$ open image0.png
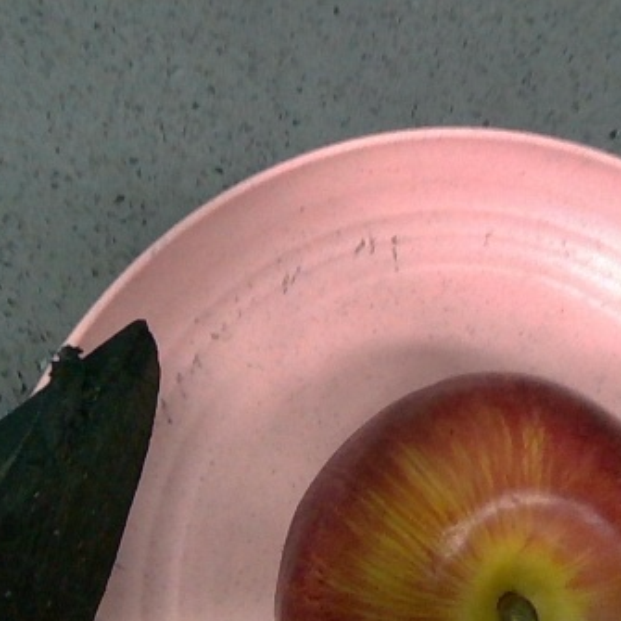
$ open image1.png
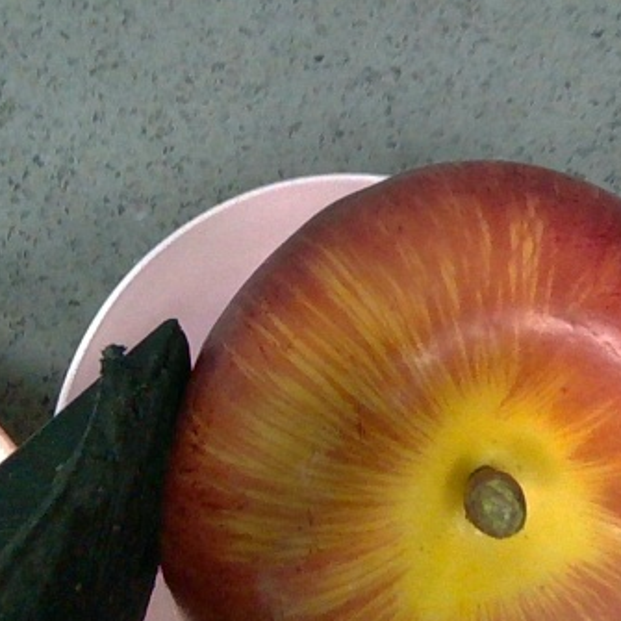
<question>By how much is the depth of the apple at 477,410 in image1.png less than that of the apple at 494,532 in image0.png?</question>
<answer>4.2 cm.</answer>
